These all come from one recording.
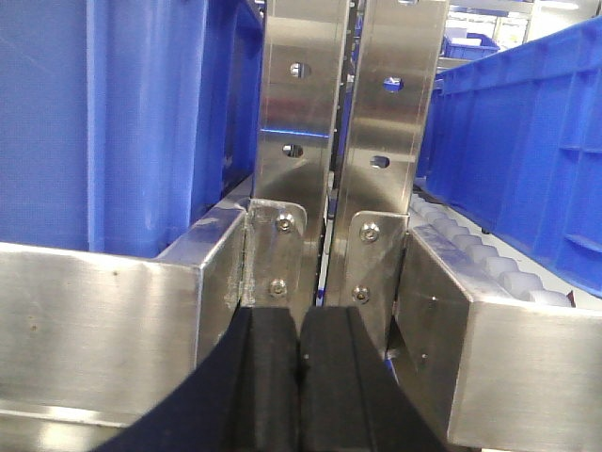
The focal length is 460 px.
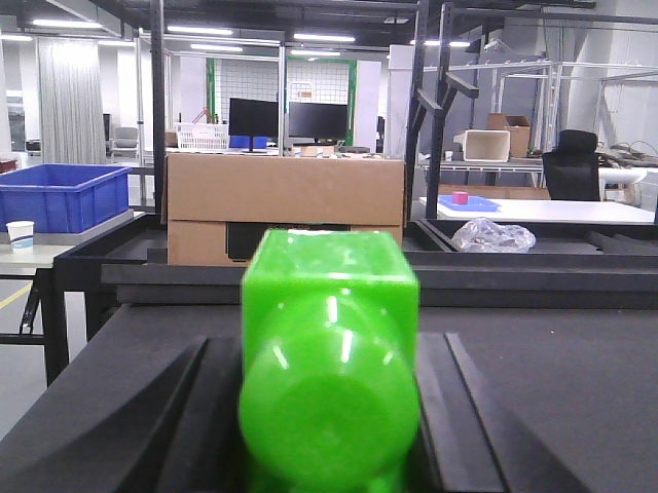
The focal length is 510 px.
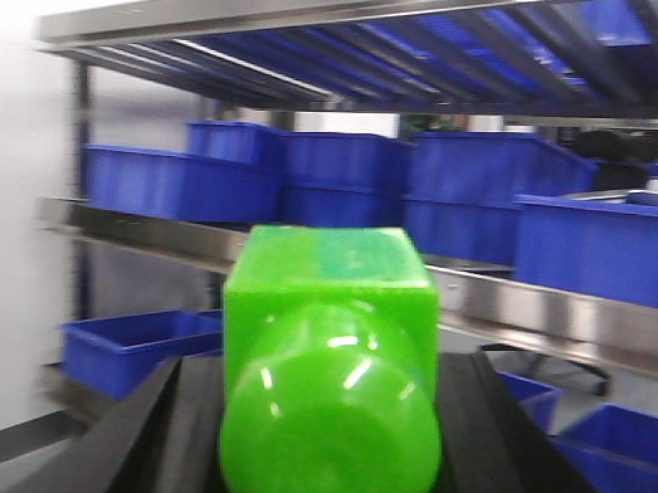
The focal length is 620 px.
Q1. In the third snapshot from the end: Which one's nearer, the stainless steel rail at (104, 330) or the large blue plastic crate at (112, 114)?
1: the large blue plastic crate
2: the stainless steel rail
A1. 2

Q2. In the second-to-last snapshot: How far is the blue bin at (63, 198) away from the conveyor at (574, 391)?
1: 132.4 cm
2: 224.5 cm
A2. 1

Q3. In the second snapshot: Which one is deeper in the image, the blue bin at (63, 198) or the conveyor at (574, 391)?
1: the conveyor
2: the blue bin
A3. 2

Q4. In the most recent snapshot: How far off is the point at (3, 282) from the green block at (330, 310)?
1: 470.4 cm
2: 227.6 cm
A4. 2

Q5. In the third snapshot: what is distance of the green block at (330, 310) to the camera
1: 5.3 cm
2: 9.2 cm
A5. 2

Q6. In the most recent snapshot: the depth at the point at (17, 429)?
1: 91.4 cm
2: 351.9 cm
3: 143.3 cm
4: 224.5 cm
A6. 4

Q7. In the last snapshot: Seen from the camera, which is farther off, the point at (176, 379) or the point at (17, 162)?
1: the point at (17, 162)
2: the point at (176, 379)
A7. 1

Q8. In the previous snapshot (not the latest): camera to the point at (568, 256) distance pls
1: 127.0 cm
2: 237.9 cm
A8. 1

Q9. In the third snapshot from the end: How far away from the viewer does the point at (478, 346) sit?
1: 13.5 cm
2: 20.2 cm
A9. 2

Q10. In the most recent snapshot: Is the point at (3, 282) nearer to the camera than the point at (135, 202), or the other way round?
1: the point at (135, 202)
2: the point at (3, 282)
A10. 1

